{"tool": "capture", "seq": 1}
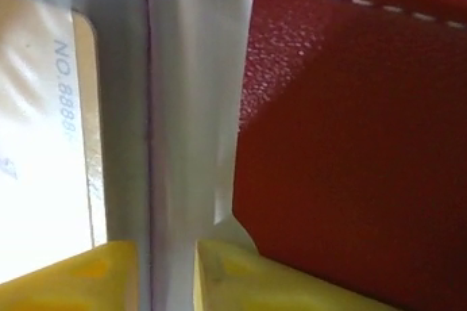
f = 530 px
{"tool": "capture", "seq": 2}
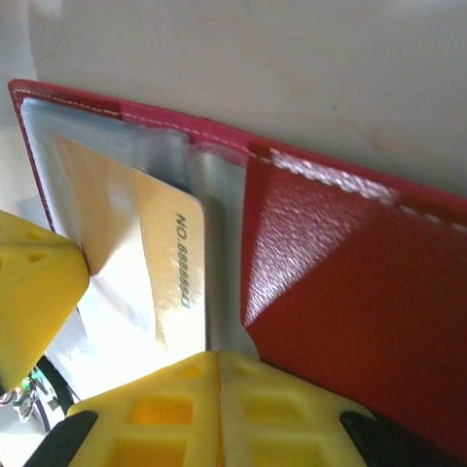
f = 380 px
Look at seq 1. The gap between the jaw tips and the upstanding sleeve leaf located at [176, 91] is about 35 millimeters.
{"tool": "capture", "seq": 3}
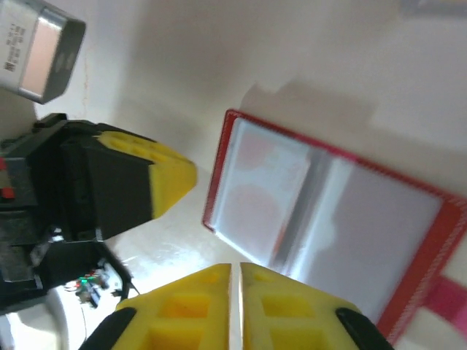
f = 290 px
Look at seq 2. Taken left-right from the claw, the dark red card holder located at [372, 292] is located 23 millimeters to the right.
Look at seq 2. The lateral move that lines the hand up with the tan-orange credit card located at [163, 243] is 13 millimeters to the left.
